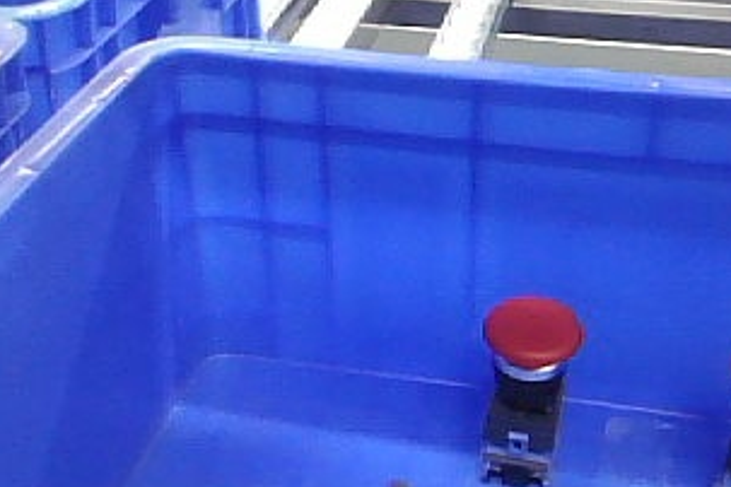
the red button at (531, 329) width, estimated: 37 mm
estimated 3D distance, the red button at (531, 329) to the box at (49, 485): 185 mm
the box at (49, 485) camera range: 417 mm
